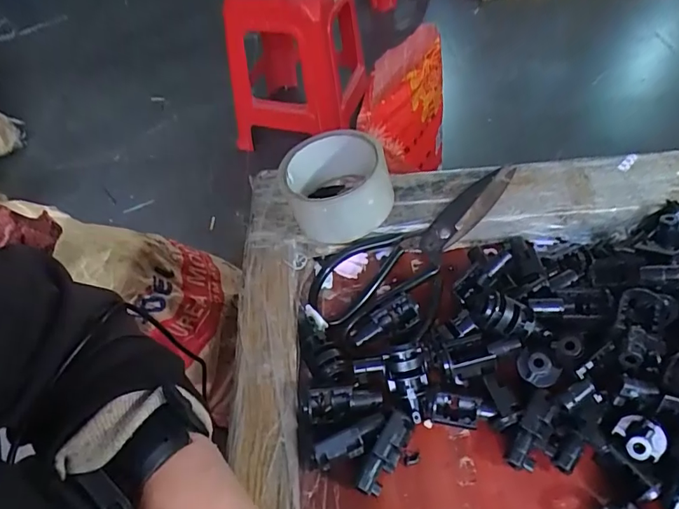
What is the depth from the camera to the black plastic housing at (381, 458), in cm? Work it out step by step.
Edges: (407, 415), (363, 492)
True span parallel to the image plane ≈ 5.4 cm
Span in pixels = sqrt((407 - 363)^2 + (492 - 415)^2) = 89 px
Focal length ≈ 480 px
Depth = focal length * true span / span in pixels = 480 * 5.4 / 89 = 29.1 cm
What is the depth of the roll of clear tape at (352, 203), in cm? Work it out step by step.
Edges: (280, 185), (392, 185)
True span parallel to the image plane ≈ 9.4 cm
Span in pixels = 392 - 280 = 112 px
Depth = focal length * true span / span in pixels = 480 * 9.4 / 112 = 40.3 cm
